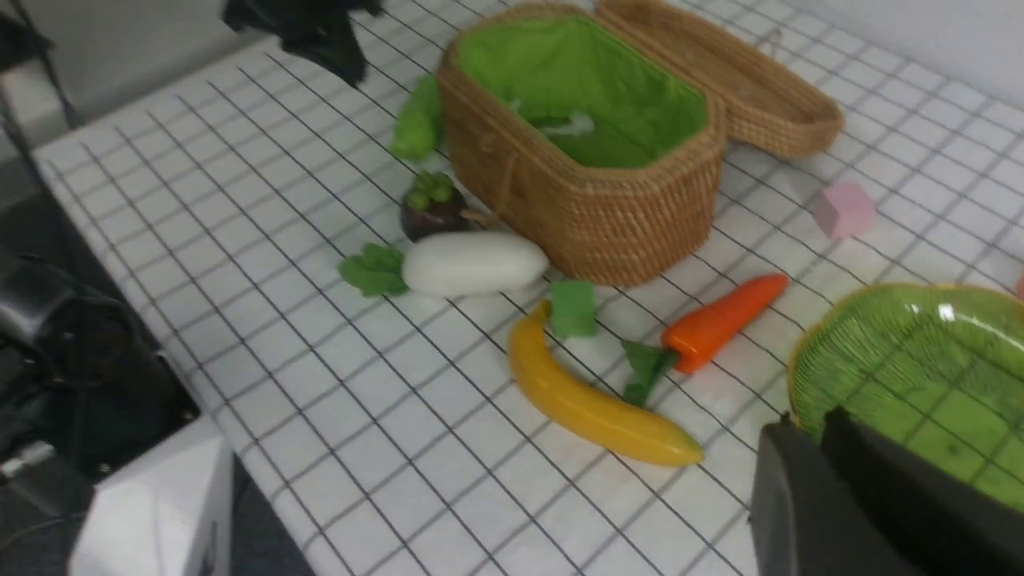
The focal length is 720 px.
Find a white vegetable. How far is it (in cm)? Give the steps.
Pixel: (460, 262)
Edge pixels: (402, 268), (546, 257)
Span in the image = √((546 − 402)² + (268 − 257)²) = 144 px
Real span ≈ 12.7 cm
Distance = focal length × real span / span in the image = 720 × 12.7 / 144 = 63.5 cm
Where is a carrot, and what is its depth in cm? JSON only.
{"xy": [706, 329], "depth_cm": 57.6}
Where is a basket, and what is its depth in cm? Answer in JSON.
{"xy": [617, 221], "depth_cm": 58.7}
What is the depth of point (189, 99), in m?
0.861
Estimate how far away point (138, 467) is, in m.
0.567
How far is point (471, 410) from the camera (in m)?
0.580
